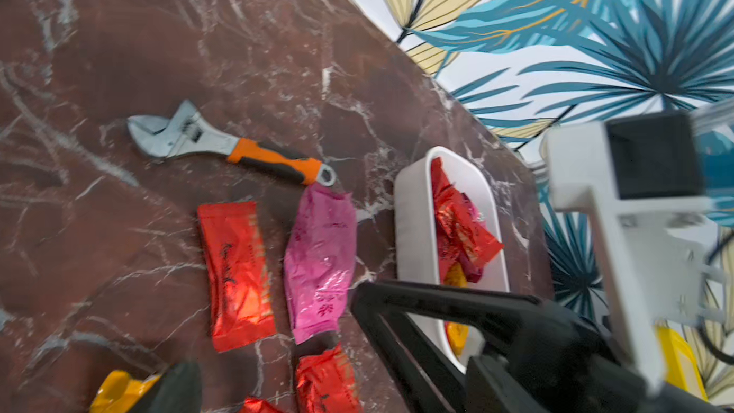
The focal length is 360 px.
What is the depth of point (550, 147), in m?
0.143
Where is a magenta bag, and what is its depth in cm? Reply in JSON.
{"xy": [324, 234], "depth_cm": 32.4}
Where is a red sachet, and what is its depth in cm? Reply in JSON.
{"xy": [232, 239], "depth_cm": 29.6}
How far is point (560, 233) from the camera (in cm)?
82.7
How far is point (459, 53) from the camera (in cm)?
64.3
